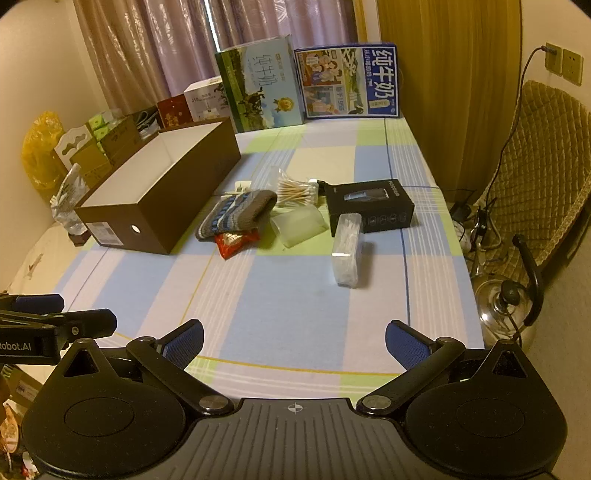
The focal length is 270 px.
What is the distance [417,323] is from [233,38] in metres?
1.69

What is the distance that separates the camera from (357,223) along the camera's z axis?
1.154 feet

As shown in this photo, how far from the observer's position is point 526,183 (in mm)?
606

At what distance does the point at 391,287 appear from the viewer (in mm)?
338

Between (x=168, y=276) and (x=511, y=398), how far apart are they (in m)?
0.46

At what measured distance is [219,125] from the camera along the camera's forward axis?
0.57m

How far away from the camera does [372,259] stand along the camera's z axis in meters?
0.38

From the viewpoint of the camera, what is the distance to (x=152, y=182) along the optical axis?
2.248ft

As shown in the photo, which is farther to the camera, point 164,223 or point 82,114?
point 82,114

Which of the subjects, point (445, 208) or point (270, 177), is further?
point (270, 177)

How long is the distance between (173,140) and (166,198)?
1.110ft

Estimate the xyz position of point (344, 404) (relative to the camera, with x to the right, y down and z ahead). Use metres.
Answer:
(0.011, 0.038, 0.055)

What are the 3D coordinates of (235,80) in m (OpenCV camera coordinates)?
(-0.167, -0.449, 0.677)

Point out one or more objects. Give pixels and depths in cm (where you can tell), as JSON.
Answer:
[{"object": "glass pot lid", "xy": [500, 303]}, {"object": "clear plastic box", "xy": [346, 251]}, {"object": "brown shoebox", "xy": [162, 207], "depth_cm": 43.4}, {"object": "black carton", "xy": [370, 205], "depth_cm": 39.6}, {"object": "knitted pouch", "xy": [236, 214], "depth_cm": 41.5}, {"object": "padded chair", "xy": [537, 177]}]

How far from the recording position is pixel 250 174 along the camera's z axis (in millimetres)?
608

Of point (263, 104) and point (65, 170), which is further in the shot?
point (65, 170)

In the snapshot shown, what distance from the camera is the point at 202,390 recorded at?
0.195ft

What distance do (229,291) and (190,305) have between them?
6.1 centimetres
